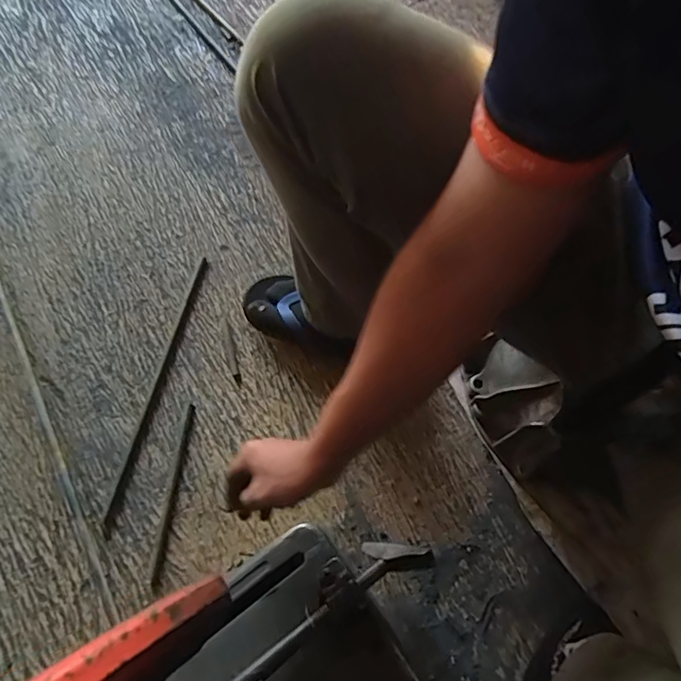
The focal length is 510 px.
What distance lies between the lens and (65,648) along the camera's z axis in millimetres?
591

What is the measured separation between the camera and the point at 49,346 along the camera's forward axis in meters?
0.747

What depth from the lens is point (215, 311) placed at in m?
0.770

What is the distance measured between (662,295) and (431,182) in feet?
0.593

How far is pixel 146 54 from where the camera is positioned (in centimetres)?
100.9

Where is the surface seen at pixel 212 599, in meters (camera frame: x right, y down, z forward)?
(-0.075, 0.152, 0.298)

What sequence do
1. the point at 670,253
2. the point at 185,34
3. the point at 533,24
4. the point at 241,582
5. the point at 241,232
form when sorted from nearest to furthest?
1. the point at 533,24
2. the point at 670,253
3. the point at 241,582
4. the point at 241,232
5. the point at 185,34

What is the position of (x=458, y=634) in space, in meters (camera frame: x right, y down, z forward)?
(0.138, 0.344, 0.595)

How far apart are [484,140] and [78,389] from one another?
25.58 inches

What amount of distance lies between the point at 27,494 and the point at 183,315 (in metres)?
0.311

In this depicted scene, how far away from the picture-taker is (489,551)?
0.636m

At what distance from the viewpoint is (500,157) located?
0.281 m

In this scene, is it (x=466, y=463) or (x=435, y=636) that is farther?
(x=466, y=463)

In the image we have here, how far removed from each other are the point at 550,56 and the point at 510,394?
44.5cm

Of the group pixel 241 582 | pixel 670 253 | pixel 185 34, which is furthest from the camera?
pixel 185 34

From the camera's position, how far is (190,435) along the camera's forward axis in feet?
2.274

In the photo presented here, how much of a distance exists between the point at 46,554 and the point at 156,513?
14.0cm

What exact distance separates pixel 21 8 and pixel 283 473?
118.0 cm

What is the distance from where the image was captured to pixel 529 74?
249 mm

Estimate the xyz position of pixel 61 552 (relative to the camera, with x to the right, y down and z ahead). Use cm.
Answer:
(-34.9, 26.5, 63.6)

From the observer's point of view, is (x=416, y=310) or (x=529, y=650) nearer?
(x=416, y=310)

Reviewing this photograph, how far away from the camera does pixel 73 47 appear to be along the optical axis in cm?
101.9

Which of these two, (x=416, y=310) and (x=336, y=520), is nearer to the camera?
(x=416, y=310)
